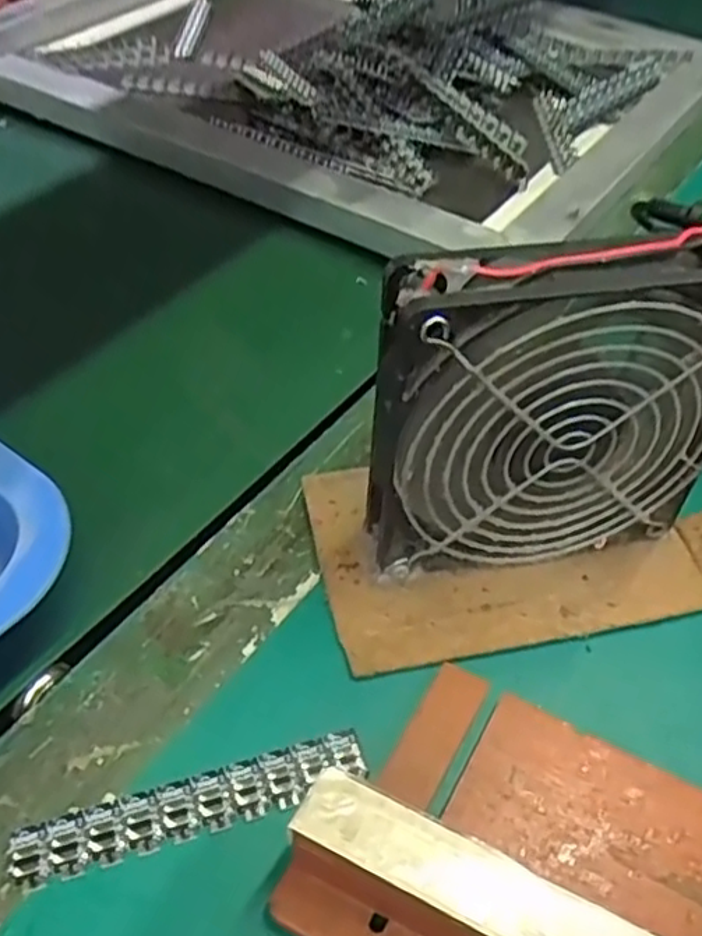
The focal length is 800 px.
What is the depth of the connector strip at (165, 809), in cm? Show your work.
Endpoints: (6, 864), (361, 756)
True size: about 11.5 cm
Apparent size = sqrt((361 - 6)^2 + (864 - 756)^2) = 371 px
Depth = focal length * true size / apparent size = 800 * 11.5 / 371 = 24.8 cm
